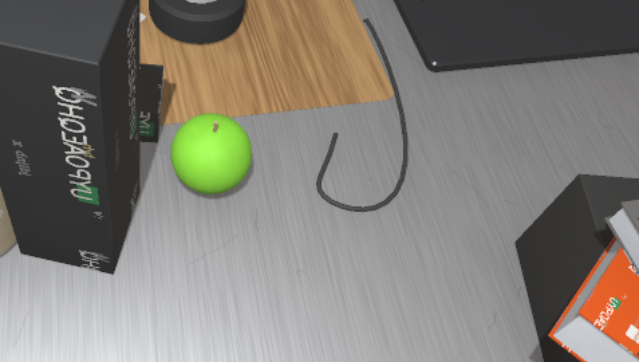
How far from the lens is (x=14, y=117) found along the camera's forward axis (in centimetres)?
33.4

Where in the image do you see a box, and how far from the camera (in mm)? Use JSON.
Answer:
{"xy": [59, 97], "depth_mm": 318}

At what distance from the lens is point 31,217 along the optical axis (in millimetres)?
418

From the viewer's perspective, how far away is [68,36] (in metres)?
0.30

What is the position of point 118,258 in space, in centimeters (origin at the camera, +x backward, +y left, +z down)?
(-47.6, 14.2, 5.5)

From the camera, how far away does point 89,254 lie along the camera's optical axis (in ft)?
1.47

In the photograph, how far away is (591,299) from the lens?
0.39 metres

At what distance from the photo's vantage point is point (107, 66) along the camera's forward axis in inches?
12.39

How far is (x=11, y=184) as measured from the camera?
0.39m

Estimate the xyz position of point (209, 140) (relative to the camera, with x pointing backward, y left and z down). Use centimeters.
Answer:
(-48.4, 7.8, -2.9)

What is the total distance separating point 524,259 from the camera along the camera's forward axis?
544 mm
